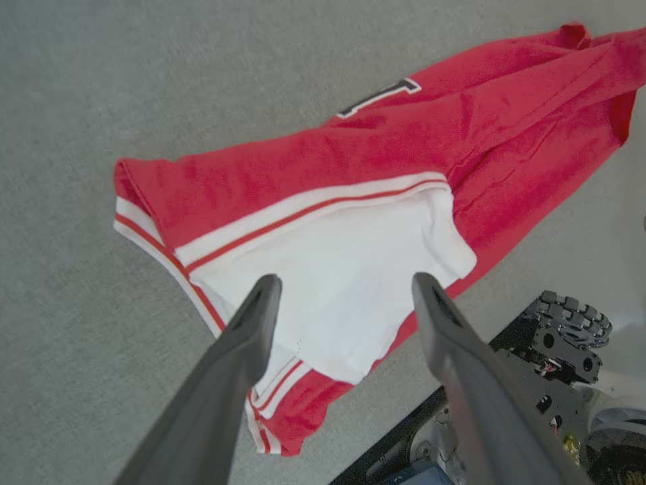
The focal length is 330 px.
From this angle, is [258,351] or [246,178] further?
[246,178]

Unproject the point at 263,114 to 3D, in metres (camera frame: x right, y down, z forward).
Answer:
(-0.037, -0.078, 0.206)

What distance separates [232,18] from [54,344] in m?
0.21

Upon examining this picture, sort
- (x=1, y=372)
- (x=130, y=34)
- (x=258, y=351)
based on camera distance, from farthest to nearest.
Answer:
(x=130, y=34) > (x=1, y=372) > (x=258, y=351)

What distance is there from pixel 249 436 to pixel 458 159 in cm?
22.0

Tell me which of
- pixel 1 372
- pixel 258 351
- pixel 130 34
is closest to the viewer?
pixel 258 351

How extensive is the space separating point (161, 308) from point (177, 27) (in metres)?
0.17

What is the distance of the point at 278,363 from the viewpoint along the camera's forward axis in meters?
0.18

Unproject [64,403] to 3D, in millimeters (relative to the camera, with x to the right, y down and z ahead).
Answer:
(-129, 81, 171)

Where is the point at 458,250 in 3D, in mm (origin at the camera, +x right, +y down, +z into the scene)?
(82, 5, 200)

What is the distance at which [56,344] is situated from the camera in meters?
0.17

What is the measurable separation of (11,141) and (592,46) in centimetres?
40.8

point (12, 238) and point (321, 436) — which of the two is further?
point (321, 436)

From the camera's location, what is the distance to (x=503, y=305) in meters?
0.26

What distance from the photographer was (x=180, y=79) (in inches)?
7.72

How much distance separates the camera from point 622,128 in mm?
298

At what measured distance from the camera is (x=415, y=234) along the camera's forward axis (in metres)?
0.20

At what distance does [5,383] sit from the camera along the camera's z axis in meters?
0.16

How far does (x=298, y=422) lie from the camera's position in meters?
0.20

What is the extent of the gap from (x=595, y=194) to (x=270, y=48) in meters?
0.31

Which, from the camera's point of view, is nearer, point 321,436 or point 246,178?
point 246,178

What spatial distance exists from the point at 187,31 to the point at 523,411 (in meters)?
0.24

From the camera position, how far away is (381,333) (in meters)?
0.20
